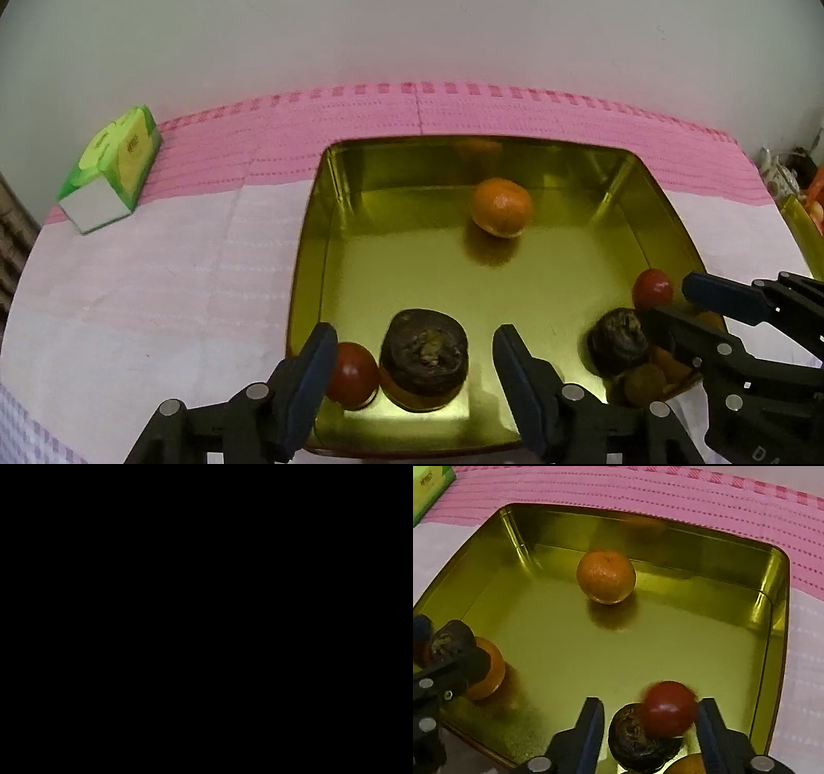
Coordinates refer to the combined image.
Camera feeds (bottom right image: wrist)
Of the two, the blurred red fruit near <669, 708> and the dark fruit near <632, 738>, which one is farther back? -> It would be the dark fruit.
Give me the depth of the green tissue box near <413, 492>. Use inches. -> Roughly 11.8 inches.
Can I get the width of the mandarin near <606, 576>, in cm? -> Approximately 4.2 centimeters.
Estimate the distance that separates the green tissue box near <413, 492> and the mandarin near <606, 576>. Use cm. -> I'd say 36.0 centimeters.
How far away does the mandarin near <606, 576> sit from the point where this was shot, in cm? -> I'd say 19.8 centimeters.
